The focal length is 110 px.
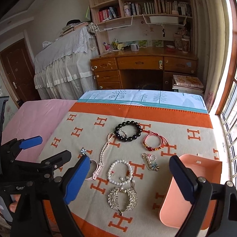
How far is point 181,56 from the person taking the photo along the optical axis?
807 millimetres

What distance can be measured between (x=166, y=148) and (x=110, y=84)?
3.957 ft

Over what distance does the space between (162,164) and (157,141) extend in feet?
0.258

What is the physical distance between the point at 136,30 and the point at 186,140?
1.574m

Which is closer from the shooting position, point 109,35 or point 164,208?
point 164,208

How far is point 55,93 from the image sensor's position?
1.669m

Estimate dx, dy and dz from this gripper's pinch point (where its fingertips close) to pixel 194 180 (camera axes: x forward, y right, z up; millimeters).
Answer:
(-65, 44, -3)

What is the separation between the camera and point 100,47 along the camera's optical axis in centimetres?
131.4

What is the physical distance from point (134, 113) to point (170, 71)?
824 mm

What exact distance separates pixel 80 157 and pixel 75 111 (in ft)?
0.915

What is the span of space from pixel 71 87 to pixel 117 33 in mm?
1049

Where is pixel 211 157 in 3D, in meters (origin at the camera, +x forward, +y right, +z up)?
(0.227, 0.273, -0.112)

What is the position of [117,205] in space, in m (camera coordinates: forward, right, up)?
(0.212, -0.008, -0.211)

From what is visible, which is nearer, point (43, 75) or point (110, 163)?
point (110, 163)

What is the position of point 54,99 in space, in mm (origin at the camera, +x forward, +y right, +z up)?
(1052, -695, 213)

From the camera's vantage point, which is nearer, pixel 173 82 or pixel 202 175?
pixel 202 175

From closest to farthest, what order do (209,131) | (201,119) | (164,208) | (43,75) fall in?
(164,208)
(209,131)
(201,119)
(43,75)

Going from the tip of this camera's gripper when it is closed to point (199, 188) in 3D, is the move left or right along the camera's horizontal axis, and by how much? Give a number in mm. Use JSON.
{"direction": "right", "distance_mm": 46}

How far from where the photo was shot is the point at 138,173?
0.874ft

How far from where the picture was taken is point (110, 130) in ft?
1.312

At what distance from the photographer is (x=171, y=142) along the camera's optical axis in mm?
307

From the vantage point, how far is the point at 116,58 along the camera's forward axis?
1.094 m

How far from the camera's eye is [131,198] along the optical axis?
217mm

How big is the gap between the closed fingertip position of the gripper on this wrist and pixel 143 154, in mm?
193

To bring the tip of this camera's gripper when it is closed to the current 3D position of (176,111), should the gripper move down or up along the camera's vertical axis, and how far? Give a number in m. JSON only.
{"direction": "up", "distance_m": 0.076}

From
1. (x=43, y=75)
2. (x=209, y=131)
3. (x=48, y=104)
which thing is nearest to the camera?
(x=209, y=131)

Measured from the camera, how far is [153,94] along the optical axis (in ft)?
1.682
